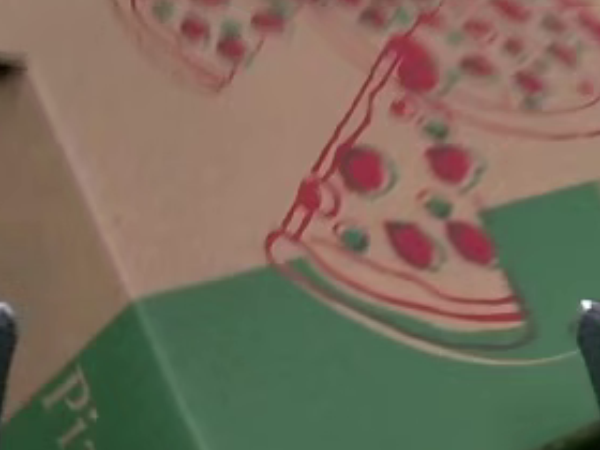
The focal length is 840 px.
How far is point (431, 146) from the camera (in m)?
0.164
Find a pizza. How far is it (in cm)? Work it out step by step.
Pixel: (384, 236)
Opposite edges: (320, 157), (505, 273)
Apparent size = sqrt((505 - 320)**2 + (273 - 157)**2) = 218 px
True size ~ 3.9 cm
Depth = focal length * true size / apparent size = 840 * 3.9 / 218 = 15.0 cm
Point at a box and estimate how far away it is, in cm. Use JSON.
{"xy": [298, 193], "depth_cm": 14.7}
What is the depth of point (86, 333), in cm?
13.4
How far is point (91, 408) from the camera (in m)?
0.133
